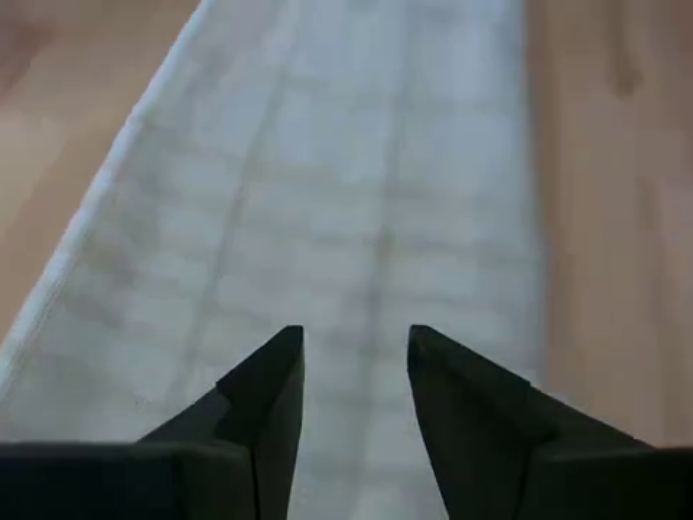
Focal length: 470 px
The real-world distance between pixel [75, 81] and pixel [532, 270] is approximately 24 centimetres.
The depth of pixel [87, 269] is 18 centimetres.
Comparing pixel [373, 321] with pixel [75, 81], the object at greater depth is pixel [75, 81].
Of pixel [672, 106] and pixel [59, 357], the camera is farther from pixel [672, 106].
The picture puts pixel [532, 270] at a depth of 21 centimetres.
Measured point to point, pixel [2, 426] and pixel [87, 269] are 6 centimetres apart.
